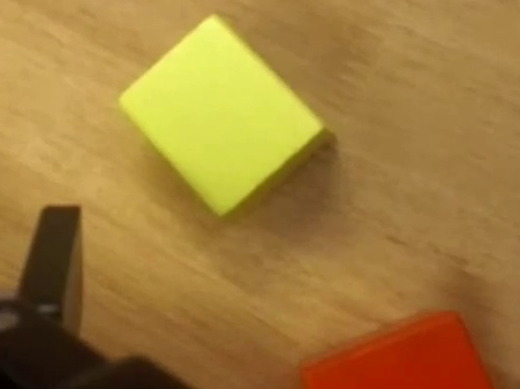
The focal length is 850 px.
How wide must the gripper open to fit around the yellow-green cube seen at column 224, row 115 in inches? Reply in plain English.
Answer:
About 1.4 inches across.
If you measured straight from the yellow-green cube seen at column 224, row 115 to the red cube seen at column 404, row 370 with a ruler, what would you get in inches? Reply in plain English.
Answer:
Roughly 2.5 inches in a straight line.
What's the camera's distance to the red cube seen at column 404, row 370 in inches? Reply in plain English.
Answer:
Approximately 6.7 inches.
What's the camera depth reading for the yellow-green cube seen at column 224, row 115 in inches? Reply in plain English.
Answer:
It's roughly 6.8 inches from the lens.
